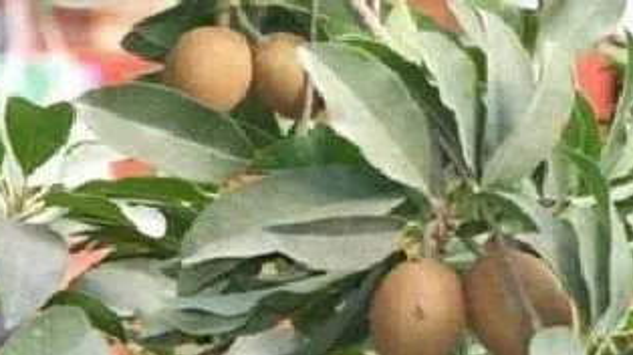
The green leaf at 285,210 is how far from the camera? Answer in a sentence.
From the lens, the green leaf at 285,210 is about 1.53 metres away.
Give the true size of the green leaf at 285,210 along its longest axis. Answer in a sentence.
Lengthwise, the green leaf at 285,210 comes in at around 0.10 metres.
